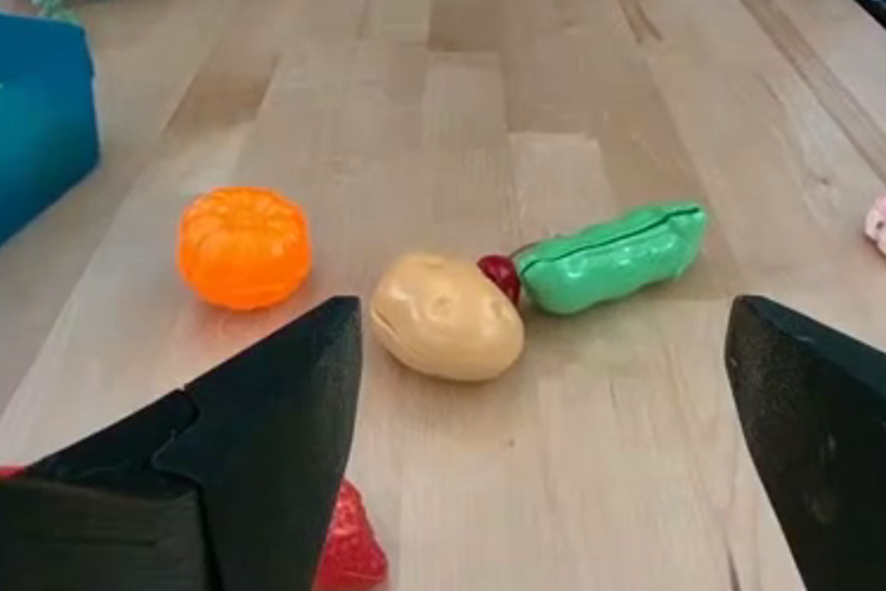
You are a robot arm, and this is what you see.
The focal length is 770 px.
If a waterline drawn on the image rose steadily from its bottom edge, which of the green pea pod or the strawberry at (350,570) would it reach first?
the strawberry
Which way should the green pea pod slide to reach the farther side edge of the photo, right or left?
left
To make space for a caption beside the green pea pod, away from the strawberry at (350,570), should the image be padded on the left or right edge?
right
